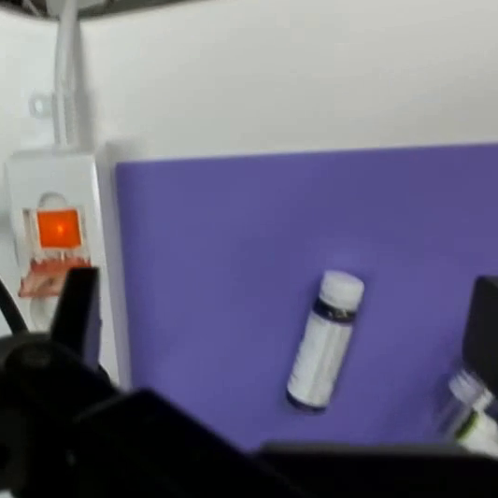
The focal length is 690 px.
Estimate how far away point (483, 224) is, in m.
0.376
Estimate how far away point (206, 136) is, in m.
0.378
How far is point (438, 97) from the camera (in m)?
0.362
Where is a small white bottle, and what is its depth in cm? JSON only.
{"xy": [324, 341], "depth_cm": 37.8}
